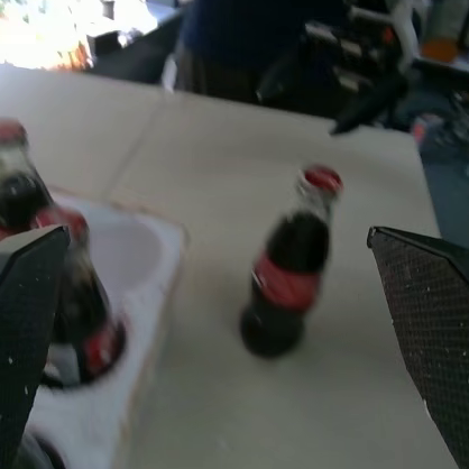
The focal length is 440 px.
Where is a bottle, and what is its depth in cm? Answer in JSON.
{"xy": [287, 269], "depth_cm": 32.0}
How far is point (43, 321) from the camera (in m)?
0.085
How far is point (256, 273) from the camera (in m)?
0.340
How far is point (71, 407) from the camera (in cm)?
23.8
